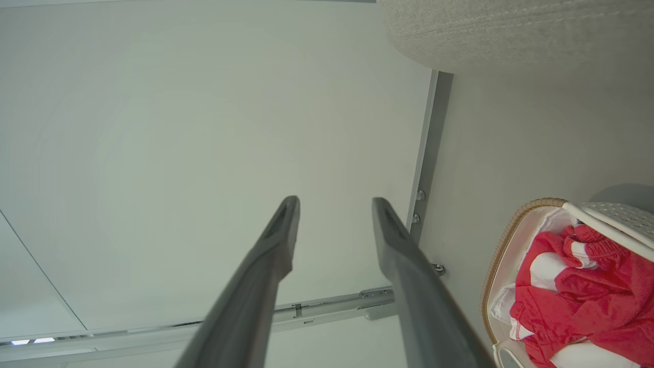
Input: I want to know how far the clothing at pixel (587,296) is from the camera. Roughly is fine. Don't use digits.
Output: Thirty-one centimetres
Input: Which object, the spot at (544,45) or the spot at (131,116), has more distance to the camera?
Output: The spot at (131,116)
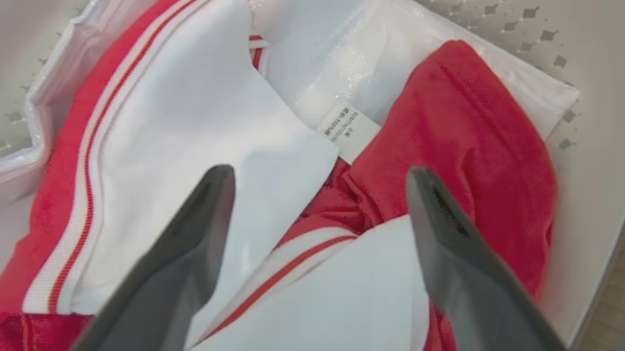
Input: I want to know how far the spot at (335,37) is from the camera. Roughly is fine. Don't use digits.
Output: Twenty-three centimetres
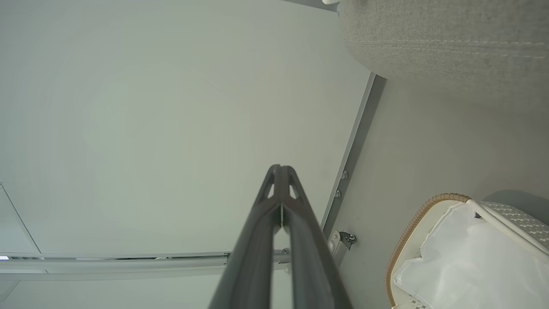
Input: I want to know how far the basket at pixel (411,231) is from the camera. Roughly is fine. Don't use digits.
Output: Forty-one centimetres
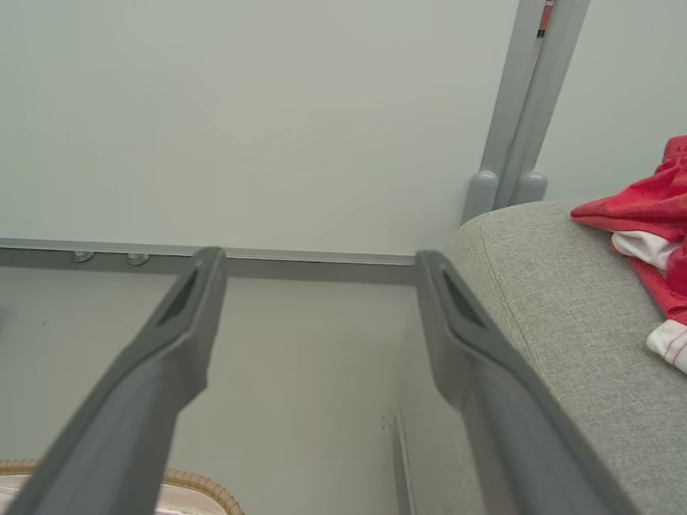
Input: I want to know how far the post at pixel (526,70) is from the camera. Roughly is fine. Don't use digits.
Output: Sixty-two centimetres
